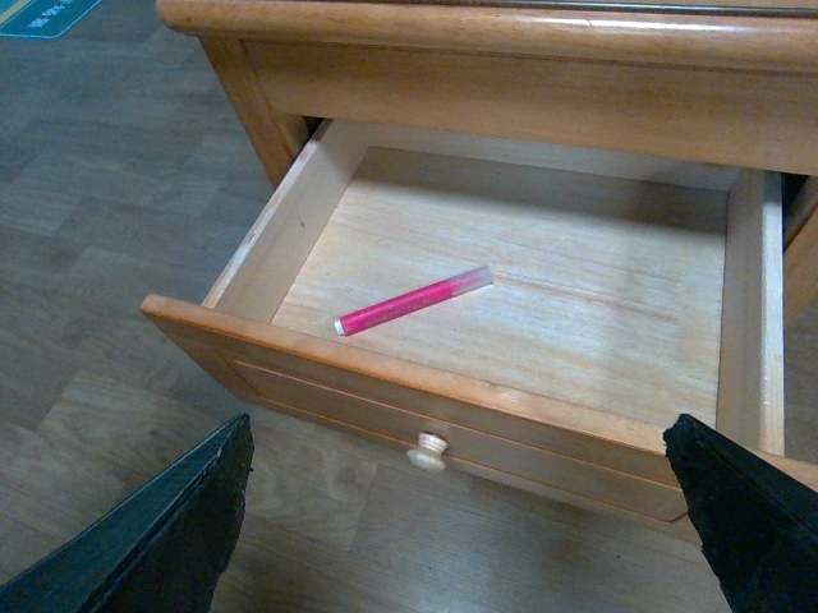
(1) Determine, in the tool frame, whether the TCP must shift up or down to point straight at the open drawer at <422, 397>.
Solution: down
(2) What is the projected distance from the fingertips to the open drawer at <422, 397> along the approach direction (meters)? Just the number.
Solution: 0.13
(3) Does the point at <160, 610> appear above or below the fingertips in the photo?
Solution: below
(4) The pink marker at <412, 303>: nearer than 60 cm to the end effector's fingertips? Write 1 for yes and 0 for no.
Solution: 1
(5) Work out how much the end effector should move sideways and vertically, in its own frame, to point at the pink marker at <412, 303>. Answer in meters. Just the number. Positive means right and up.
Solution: [-0.01, -0.12]
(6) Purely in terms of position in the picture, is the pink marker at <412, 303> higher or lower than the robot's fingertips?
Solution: higher
